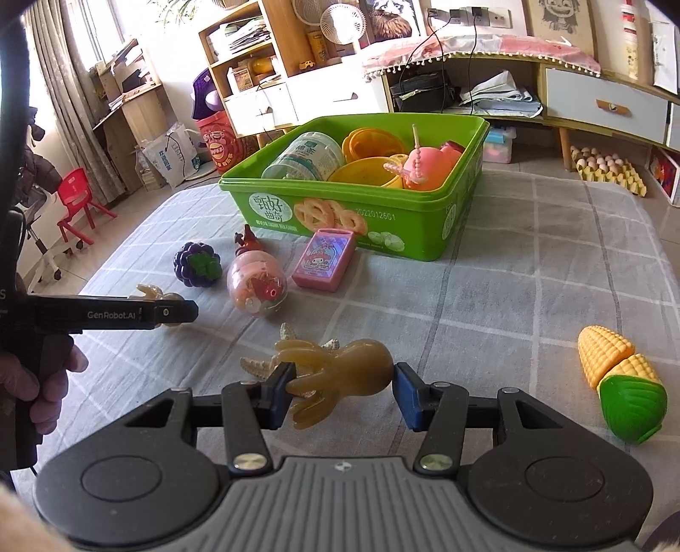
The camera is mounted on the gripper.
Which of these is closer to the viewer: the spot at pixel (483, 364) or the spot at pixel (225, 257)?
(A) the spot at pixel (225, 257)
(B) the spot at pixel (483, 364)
B
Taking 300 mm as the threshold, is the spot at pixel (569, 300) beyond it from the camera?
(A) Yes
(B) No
B
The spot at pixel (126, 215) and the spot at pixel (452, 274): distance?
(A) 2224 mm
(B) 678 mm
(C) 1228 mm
A
